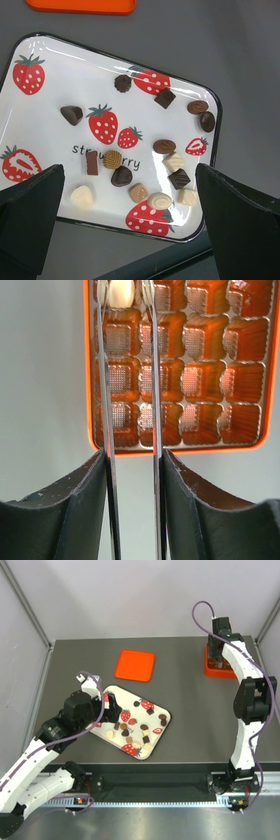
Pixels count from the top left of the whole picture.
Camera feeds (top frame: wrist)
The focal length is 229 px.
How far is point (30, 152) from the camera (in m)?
0.329
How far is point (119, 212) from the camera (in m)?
0.346
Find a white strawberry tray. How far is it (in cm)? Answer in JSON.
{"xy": [55, 87], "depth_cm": 35.1}
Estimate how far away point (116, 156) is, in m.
0.343
